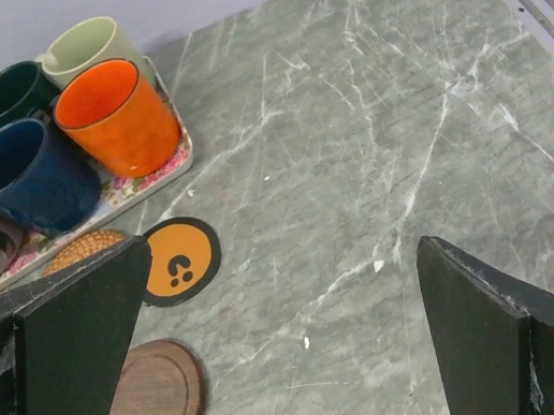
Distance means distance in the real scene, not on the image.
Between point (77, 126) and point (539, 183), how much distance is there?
40.1 centimetres

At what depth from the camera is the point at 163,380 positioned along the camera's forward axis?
0.35 meters

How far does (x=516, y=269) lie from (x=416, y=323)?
0.07m

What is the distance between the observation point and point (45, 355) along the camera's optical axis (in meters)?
0.09

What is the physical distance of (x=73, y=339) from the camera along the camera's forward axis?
0.10m

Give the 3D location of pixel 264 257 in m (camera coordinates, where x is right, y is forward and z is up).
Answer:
(-0.009, 0.377, -0.040)

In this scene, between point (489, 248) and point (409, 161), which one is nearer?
point (489, 248)

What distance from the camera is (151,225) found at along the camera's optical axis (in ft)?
1.45

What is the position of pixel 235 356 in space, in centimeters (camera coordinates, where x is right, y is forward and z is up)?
(-2.9, 34.3, -10.7)

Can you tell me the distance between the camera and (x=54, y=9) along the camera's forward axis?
21.44 inches

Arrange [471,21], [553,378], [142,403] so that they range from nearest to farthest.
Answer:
1. [553,378]
2. [142,403]
3. [471,21]

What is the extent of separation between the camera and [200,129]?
487mm

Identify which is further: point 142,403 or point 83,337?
point 142,403

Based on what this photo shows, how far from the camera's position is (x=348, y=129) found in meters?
0.41

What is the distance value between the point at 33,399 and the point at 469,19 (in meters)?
0.46

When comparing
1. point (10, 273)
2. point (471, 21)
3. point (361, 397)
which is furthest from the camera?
point (10, 273)

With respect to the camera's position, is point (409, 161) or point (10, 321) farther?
point (409, 161)

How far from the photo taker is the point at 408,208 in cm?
35.2

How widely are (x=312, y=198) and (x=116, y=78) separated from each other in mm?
222

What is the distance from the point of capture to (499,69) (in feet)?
1.27

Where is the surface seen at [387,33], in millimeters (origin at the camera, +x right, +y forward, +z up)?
(112, 460, 177)

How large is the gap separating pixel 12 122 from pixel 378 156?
33.9 cm

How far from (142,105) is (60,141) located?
0.09 meters
